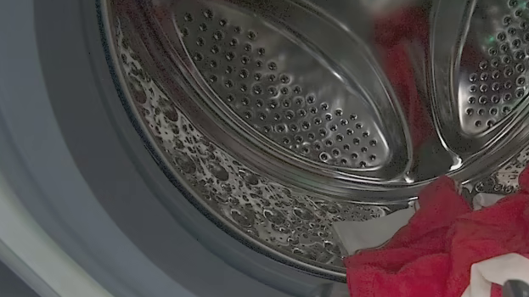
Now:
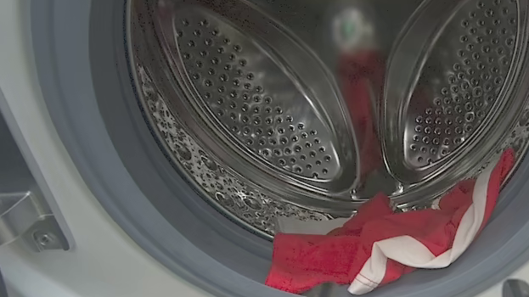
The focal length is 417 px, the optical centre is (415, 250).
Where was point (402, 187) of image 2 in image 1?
[461, 160]
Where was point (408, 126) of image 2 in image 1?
[461, 88]
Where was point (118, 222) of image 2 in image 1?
out of view
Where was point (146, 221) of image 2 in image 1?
out of view
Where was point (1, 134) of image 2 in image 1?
out of view
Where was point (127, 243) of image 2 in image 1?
out of view
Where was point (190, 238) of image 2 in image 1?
out of view
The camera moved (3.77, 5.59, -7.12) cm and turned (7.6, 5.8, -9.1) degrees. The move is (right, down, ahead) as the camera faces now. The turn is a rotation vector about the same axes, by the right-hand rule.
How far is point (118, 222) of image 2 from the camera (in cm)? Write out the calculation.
In image 1: out of view, so can't triangulate
Depth ≈ 24.4 cm
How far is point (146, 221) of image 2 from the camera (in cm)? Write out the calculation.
In image 1: out of view, so can't triangulate
Depth ≈ 24.9 cm
